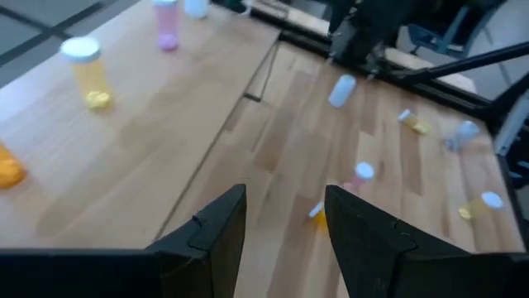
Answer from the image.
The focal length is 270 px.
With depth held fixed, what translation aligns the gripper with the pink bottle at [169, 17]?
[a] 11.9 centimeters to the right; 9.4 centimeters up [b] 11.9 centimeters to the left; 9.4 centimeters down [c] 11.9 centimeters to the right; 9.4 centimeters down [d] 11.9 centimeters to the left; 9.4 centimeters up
d
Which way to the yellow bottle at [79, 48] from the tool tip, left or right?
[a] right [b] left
b
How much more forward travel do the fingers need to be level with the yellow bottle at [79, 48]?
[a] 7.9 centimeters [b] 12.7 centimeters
b
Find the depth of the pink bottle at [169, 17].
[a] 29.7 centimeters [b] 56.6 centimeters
a
